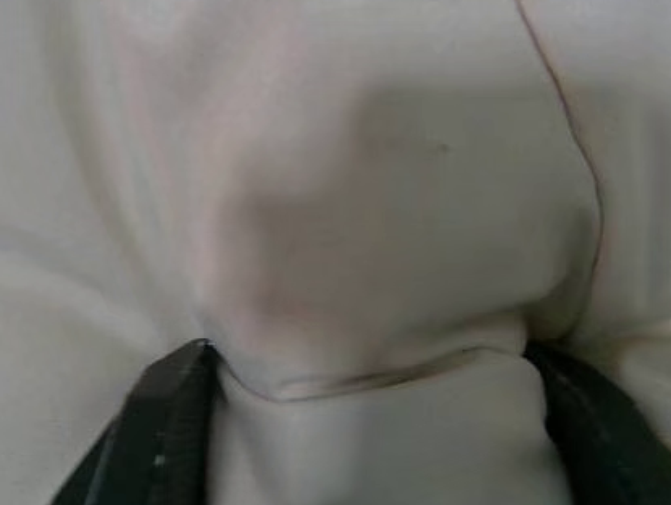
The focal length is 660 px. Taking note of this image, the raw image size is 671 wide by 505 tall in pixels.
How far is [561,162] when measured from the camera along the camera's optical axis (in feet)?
0.266

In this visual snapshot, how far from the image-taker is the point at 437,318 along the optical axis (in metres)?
0.083

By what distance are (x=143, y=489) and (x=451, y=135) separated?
5.3 cm

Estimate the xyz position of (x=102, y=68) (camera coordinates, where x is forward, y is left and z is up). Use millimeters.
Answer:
(95, 34, 27)

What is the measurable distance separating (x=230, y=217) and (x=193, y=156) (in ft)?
0.033

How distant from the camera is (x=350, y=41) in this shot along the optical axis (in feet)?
0.248

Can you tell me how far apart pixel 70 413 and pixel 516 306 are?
2.60 inches

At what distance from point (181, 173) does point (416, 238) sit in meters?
0.032

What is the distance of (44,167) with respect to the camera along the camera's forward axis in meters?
0.100

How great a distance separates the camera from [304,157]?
0.077 m

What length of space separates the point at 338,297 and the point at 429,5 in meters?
0.035

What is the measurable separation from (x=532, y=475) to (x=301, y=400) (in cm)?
3.0

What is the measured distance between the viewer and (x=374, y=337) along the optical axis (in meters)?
0.082

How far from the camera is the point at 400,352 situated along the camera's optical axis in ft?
0.271

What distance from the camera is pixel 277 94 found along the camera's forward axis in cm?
7.7

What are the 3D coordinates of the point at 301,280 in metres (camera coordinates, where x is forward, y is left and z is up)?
(0.080, 0.004, -0.004)

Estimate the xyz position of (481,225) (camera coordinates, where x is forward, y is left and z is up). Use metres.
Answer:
(0.081, -0.018, 0.003)

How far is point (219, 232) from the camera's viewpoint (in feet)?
0.267
